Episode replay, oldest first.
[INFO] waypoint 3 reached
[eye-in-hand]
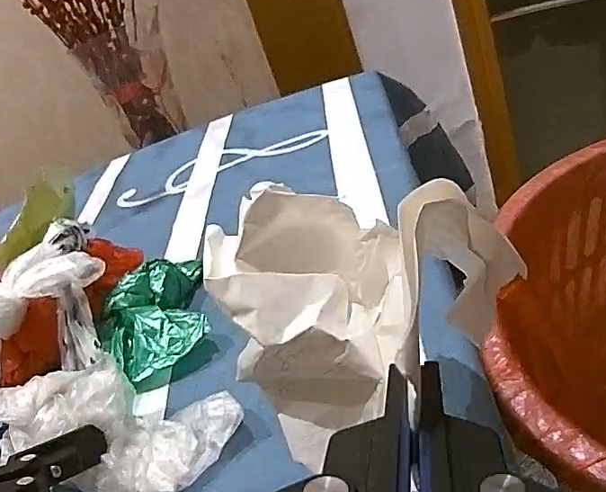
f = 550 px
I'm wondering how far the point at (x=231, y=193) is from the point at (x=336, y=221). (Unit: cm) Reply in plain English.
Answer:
The distance is about 30.2 cm.
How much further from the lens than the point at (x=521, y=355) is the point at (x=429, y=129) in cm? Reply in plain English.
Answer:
Something like 35.6 cm.
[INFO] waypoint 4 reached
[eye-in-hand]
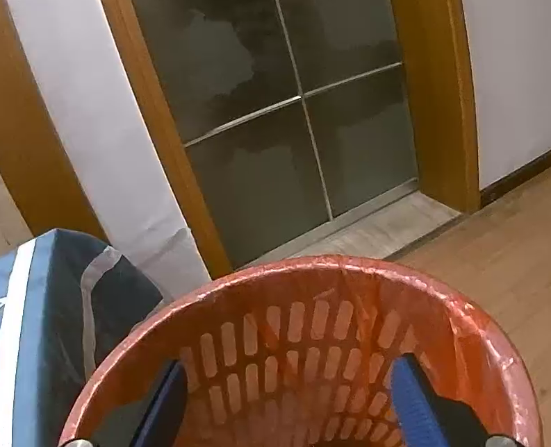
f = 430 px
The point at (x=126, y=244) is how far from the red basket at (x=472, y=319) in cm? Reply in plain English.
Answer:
Close to 95.3 cm.
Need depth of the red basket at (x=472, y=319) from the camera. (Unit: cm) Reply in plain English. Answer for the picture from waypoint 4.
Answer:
I'd estimate 22.6 cm.
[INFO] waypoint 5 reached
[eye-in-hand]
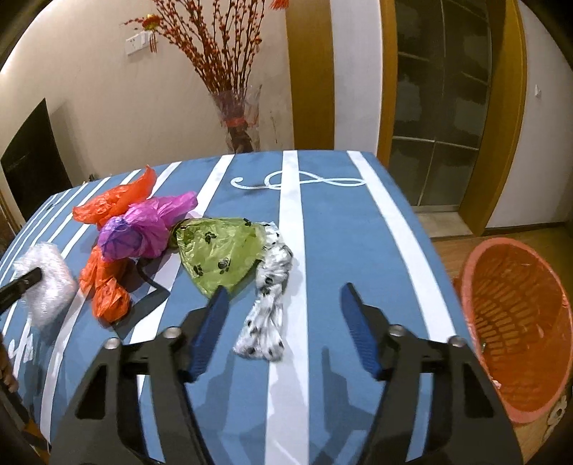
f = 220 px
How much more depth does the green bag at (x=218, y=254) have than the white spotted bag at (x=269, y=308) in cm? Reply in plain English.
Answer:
The green bag at (x=218, y=254) is 4.3 cm farther back.
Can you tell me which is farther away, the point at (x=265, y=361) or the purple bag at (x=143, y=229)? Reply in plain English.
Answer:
The purple bag at (x=143, y=229) is the more distant one.
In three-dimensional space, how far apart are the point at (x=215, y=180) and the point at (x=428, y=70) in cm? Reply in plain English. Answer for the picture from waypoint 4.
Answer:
~84.2 cm
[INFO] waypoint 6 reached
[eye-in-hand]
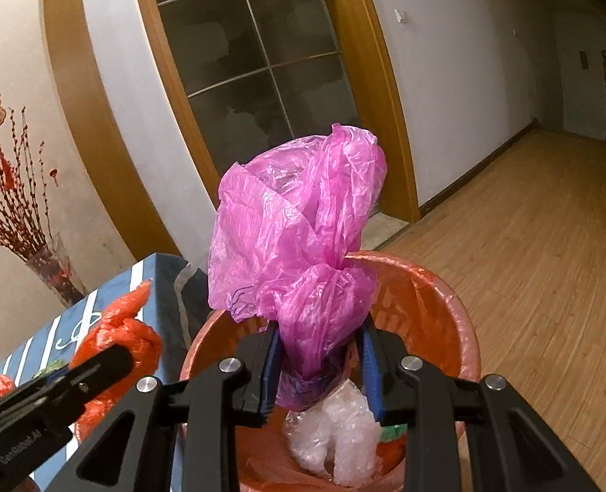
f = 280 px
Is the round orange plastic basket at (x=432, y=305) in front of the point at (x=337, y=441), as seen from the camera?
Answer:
yes
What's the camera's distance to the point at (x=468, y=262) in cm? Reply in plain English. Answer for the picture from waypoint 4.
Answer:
I'd estimate 134.6 cm.
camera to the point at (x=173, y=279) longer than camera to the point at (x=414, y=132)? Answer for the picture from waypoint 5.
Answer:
no
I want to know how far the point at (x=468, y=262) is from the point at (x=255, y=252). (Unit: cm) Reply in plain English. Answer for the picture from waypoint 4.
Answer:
Looks like 76.5 cm.
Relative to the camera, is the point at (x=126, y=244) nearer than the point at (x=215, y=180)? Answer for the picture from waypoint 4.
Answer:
yes
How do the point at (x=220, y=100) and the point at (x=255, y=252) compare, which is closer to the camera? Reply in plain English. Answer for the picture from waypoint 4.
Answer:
That's the point at (x=220, y=100).
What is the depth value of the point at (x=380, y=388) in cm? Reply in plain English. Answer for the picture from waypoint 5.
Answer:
The point at (x=380, y=388) sits about 11.9 cm away.
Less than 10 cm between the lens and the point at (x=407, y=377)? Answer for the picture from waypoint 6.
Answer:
yes
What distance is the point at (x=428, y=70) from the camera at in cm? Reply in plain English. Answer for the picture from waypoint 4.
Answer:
About 139.5 cm.
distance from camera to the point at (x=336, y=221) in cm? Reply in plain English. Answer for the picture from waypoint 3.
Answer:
About 14.8 cm.
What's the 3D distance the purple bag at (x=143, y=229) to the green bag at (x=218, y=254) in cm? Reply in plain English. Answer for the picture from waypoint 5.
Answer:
About 8.2 cm apart.
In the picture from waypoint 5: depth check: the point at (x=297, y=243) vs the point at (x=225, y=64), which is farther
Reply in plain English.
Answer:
The point at (x=225, y=64) is the farther one.
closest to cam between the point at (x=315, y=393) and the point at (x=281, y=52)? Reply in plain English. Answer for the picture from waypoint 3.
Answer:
It looks like the point at (x=315, y=393) is nearer.
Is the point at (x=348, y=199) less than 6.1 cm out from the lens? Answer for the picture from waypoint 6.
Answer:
no
